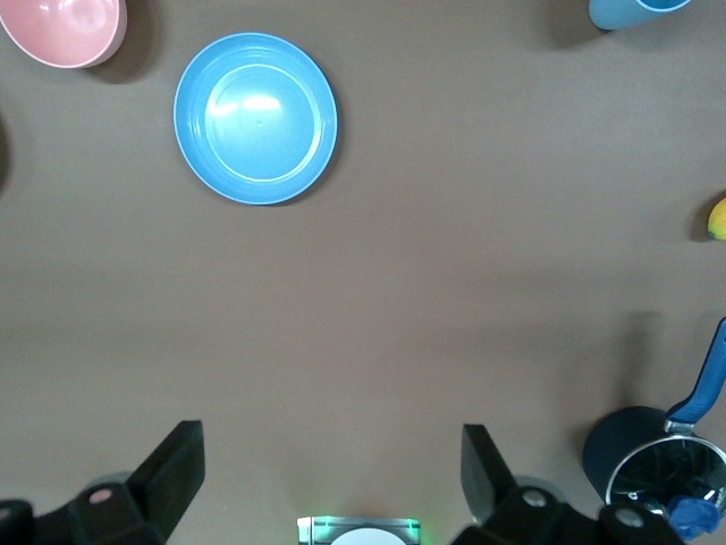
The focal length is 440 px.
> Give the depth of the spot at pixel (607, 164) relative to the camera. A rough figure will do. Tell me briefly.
Somewhere near 563 mm.
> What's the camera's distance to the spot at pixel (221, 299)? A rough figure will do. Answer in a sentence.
It's about 611 mm away.
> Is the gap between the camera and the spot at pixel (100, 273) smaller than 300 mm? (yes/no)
No
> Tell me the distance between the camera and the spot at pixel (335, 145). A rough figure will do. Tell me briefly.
About 556 mm from the camera.
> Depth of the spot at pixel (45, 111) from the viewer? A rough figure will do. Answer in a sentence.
The depth is 554 mm.
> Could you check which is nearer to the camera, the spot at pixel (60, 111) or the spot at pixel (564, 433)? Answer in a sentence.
That's the spot at pixel (60, 111).
